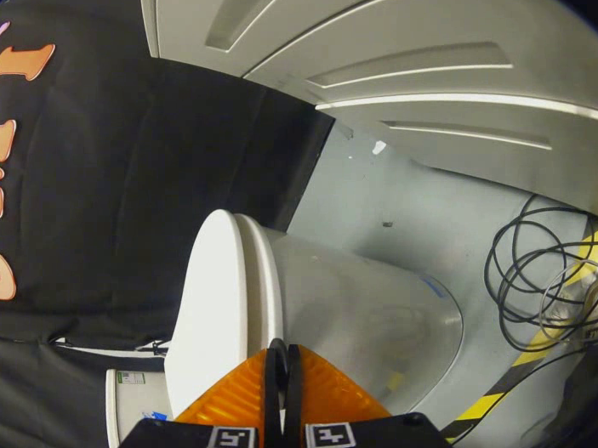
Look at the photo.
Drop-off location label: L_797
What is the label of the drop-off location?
The drop-off location label is L_797.

Report the depth value at pixel (210, 144). (Unit: cm) Number only.
78.5

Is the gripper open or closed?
The gripper looks closed, with its orange fingers together.

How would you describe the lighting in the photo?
Fairly bright indoor lighting

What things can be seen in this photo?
A white toilet-like fixture with a lid, pale panelling, black cloth, tangled cables, yellow and black floor tape and an orange gripper.

How far off is pixel (138, 185) from whoever took this picture, in cm? Number only.
74.5

Which is at a greater distance from the camera, the black cloth wall at pixel (113, 203) or pixel (96, 87)?
black cloth wall at pixel (113, 203)

How far does pixel (83, 128) lie from the point of view of this shot, in cm? Number only.
57.0

